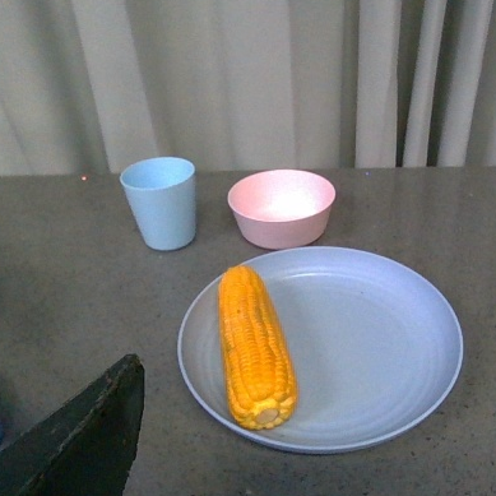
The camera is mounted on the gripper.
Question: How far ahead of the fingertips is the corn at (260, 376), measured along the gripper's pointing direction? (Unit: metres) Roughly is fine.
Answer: 0.18 m

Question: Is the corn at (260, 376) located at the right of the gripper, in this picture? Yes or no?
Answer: no

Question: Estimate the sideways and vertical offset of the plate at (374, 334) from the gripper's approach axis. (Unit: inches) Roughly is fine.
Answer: right by 2 in and down by 8 in

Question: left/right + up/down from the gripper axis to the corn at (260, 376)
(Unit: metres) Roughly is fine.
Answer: left by 0.04 m and down by 0.17 m

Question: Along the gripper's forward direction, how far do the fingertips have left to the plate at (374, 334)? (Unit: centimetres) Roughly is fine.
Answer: 26 cm

